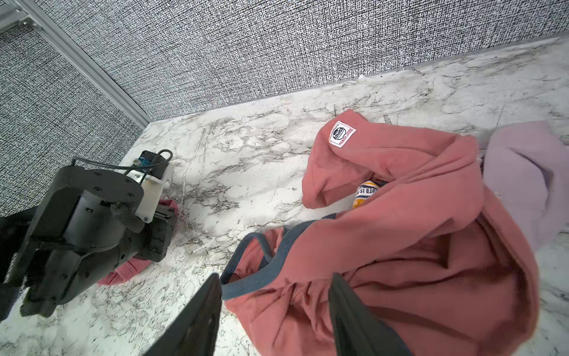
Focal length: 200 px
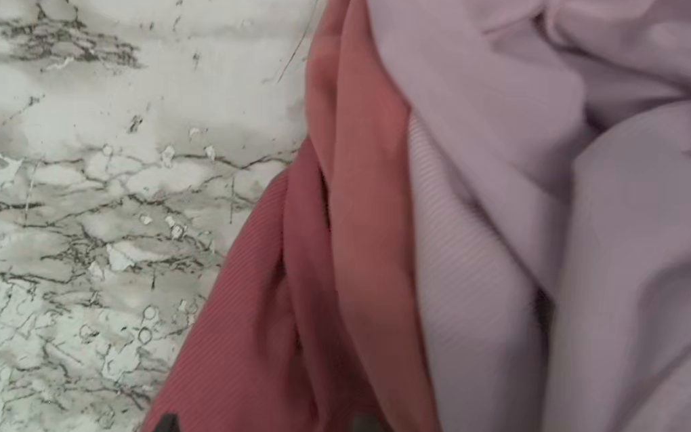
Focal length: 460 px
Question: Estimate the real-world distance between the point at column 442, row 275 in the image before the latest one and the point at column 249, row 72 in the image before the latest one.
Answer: 553mm

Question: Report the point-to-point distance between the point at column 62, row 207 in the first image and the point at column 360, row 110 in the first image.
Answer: 448mm

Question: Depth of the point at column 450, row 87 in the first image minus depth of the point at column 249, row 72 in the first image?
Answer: -196mm

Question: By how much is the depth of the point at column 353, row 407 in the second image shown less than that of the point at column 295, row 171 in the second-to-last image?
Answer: 221mm

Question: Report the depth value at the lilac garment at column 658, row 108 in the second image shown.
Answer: 141mm

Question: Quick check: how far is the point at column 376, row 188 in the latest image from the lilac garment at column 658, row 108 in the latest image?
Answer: 79mm

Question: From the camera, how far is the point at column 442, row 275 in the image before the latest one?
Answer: 155mm

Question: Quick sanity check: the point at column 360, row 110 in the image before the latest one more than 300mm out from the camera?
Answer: Yes

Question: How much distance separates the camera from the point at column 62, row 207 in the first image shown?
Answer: 172mm

